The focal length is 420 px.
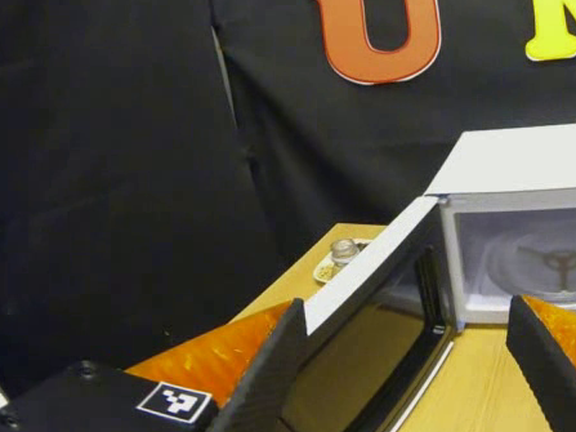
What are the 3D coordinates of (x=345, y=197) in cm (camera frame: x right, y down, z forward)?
(13.9, -4.9, 98.3)

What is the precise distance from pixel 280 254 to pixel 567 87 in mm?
867

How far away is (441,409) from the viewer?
0.406 metres

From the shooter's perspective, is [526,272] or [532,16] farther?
[532,16]

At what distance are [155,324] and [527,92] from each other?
1037 millimetres

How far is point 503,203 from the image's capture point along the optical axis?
1.218 feet

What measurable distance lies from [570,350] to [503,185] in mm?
329

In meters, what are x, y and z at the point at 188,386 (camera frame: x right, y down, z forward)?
(-0.030, 0.053, 0.102)

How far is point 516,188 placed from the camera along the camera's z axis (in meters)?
0.361

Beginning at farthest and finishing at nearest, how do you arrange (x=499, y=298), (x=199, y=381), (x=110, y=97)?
(x=110, y=97) → (x=499, y=298) → (x=199, y=381)

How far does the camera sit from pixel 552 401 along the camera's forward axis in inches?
3.51

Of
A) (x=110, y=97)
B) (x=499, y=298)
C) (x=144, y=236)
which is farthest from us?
(x=144, y=236)

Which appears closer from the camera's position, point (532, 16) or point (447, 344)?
point (447, 344)

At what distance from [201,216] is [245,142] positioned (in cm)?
23.2

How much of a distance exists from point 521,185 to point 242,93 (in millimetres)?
749

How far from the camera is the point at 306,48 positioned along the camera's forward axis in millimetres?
847

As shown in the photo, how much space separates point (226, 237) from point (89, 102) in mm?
486

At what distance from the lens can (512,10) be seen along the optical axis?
1.988ft

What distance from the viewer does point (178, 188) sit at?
0.945m

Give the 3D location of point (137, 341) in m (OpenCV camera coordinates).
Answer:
(-0.393, 0.364, 0.946)

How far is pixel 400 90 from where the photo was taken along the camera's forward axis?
2.601 feet

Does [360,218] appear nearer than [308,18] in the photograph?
No

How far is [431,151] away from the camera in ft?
2.675
